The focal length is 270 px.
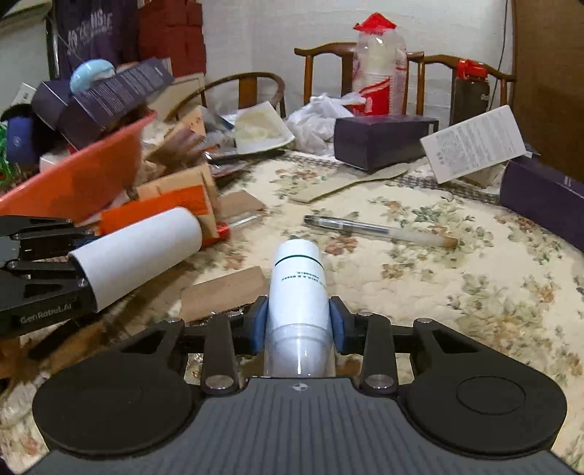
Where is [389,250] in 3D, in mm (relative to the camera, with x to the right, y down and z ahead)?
(73, 13, 218)

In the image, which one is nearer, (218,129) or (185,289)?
(185,289)

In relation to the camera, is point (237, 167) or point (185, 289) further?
point (237, 167)

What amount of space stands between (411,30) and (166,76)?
4.027 feet

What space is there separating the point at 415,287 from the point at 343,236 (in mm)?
79

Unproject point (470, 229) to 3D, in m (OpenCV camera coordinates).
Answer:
(0.167, -0.006, 0.232)

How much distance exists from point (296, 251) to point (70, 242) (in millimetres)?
166

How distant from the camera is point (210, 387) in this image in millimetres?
53

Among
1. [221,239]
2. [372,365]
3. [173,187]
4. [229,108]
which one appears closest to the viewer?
[372,365]

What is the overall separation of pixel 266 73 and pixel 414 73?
0.77 meters

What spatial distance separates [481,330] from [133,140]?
1.379ft

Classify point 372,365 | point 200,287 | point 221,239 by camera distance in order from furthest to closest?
1. point 221,239
2. point 200,287
3. point 372,365

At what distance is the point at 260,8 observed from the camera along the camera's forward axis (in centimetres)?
115.1

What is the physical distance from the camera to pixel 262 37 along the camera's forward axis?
4.144 feet

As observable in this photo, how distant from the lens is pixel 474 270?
18.8cm

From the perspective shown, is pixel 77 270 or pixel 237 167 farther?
pixel 237 167

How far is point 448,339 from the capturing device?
7.5cm

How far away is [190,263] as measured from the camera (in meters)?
0.21

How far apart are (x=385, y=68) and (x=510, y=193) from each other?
12.05 inches

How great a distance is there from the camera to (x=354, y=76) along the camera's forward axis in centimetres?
49.1

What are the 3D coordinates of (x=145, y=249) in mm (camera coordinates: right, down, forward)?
(-101, 9, 155)

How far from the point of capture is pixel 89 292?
11.3cm

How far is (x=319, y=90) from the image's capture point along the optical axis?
1.32 m
